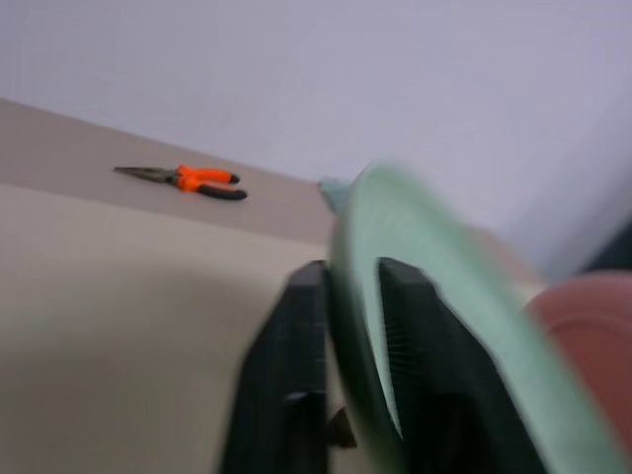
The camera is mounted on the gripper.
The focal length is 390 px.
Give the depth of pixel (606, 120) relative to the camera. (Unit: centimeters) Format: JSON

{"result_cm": 81.9}

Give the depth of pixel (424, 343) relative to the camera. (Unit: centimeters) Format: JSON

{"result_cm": 6.7}

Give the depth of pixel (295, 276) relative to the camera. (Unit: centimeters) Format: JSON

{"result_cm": 8.1}

